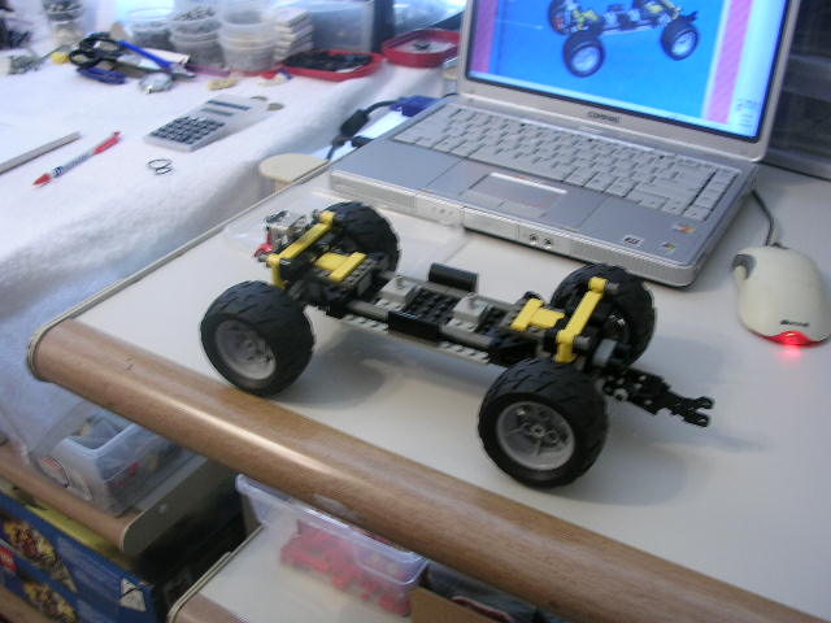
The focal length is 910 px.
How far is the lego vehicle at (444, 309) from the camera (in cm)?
57.7
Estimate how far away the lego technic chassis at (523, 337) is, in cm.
57.7
